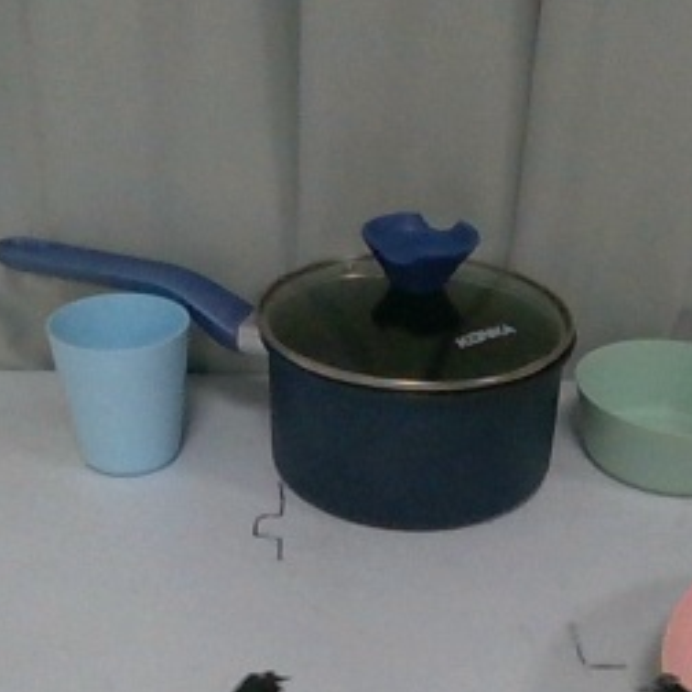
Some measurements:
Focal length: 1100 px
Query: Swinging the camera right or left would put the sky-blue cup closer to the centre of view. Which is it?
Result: Left.
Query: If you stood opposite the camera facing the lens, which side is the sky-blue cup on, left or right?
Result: Right.
